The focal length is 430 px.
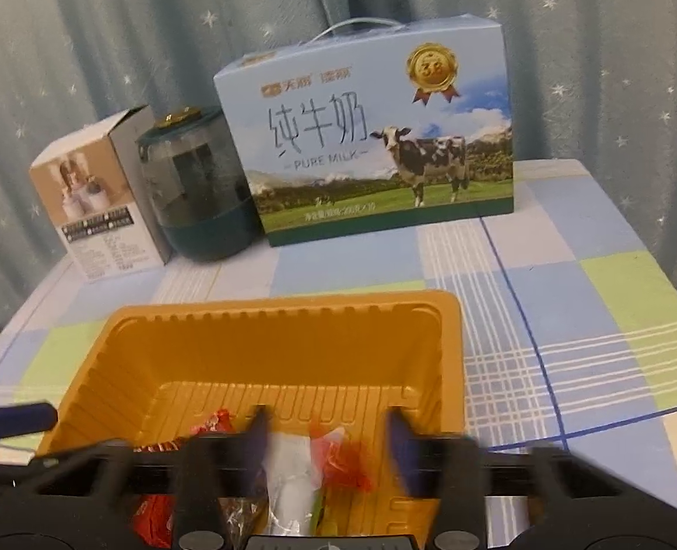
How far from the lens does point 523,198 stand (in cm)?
46.6

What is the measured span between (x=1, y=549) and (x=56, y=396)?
412mm

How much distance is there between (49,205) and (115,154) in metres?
0.127

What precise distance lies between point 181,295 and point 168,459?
0.398 meters

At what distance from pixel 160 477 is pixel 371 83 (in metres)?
0.377

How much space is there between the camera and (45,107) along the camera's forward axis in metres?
0.601

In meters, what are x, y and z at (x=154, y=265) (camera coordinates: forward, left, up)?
(0.513, 0.229, 0.015)

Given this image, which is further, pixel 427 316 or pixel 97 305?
pixel 97 305

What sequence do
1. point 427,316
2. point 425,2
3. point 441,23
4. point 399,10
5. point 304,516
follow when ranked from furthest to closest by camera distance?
1. point 399,10
2. point 425,2
3. point 441,23
4. point 427,316
5. point 304,516

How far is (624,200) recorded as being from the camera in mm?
621

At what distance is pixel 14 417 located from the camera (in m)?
0.187

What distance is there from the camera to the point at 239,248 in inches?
19.26

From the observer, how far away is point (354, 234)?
1.550 feet

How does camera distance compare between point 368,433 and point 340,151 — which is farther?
point 340,151

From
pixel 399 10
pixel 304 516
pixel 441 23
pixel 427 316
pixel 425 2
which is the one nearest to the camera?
pixel 304 516

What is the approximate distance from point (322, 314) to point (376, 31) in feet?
0.944

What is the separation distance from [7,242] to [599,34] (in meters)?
1.197

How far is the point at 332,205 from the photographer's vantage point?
455 millimetres

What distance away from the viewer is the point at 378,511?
22.9cm

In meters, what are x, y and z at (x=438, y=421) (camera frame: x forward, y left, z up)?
(0.205, -0.050, -0.072)

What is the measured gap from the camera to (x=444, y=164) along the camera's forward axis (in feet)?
1.376

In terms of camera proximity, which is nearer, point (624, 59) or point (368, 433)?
point (368, 433)

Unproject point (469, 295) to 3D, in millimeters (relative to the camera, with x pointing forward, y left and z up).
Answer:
(362, -112, -16)
